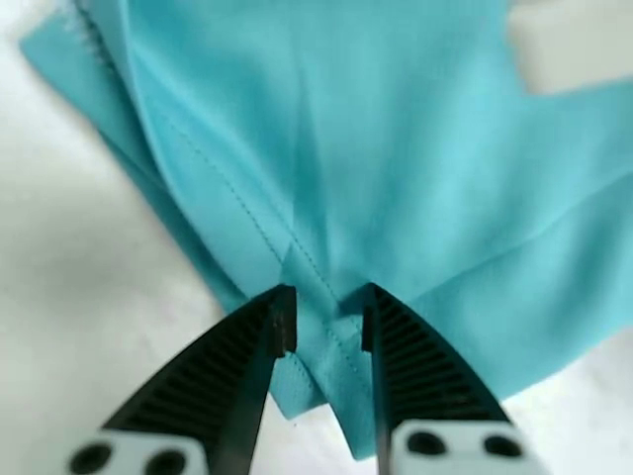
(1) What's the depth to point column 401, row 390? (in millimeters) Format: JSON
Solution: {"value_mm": 89}
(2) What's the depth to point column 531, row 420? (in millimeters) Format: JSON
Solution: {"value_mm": 174}
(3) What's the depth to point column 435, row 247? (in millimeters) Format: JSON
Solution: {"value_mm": 138}
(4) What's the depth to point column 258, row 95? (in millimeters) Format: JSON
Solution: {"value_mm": 123}
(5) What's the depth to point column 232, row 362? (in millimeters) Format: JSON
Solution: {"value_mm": 98}
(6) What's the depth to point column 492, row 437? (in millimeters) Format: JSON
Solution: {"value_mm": 77}
